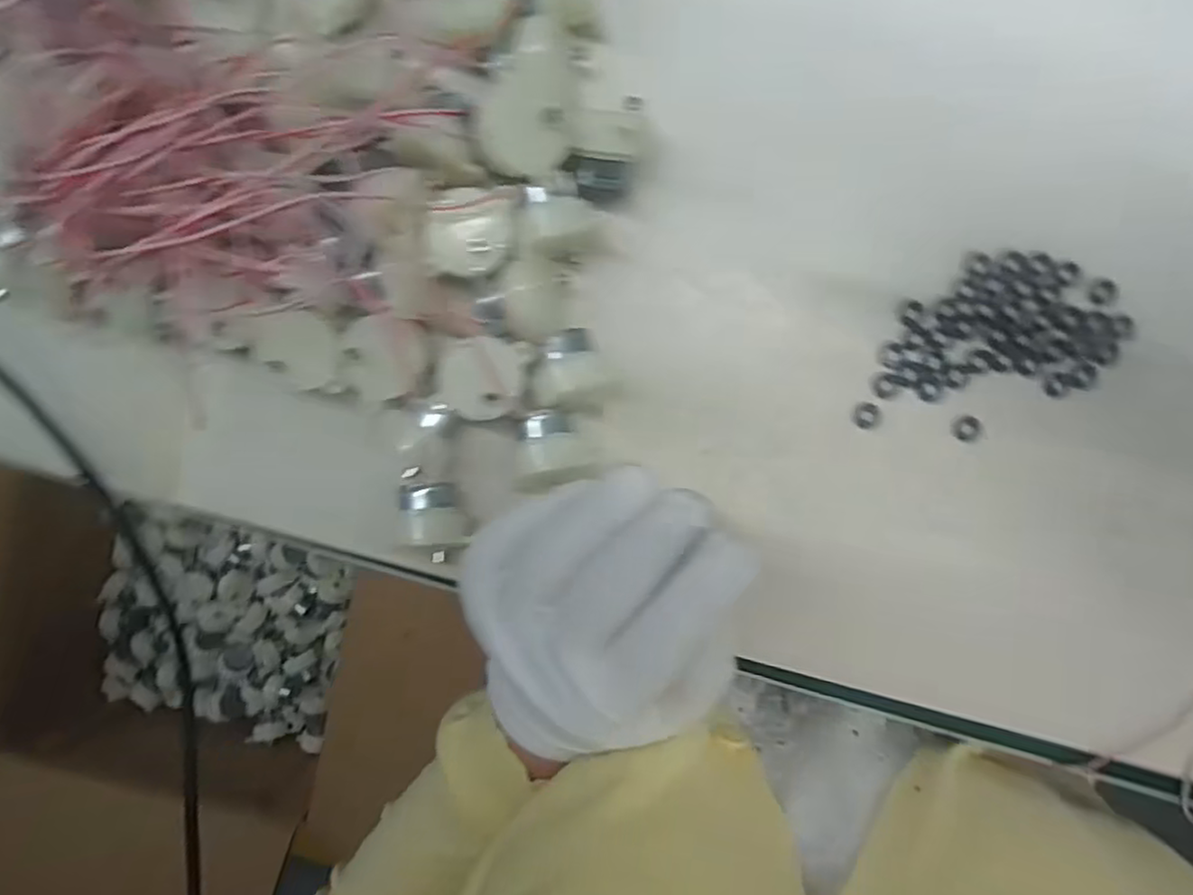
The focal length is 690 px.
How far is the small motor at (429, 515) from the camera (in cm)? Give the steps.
Opposite edges: (400, 518), (469, 518)
Real span: about 2.8 cm
Span in the image = 469 - 400 = 69 px
Distance from the camera = focal length * real span / span in the image = 690 * 2.8 / 69 = 28.0 cm
